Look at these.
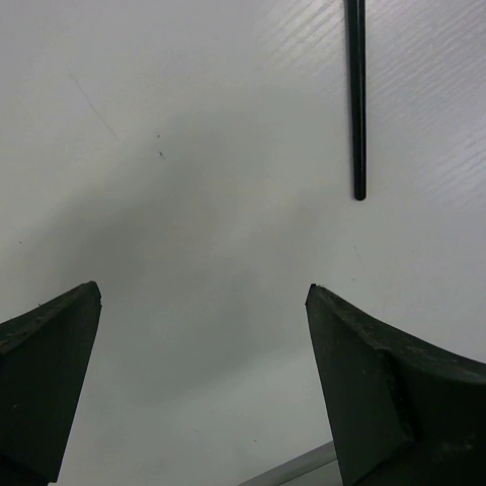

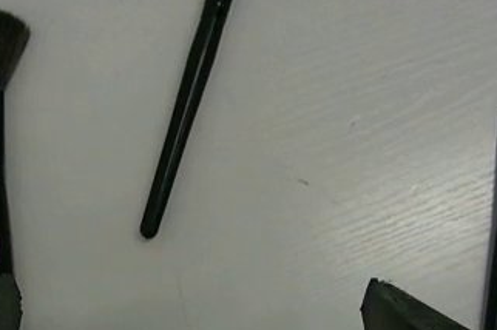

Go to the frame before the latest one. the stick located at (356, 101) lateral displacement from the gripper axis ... 2.7 in to the right
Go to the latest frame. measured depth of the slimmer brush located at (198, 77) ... 10.5 in
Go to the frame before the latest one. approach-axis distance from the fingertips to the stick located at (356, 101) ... 3.3 in
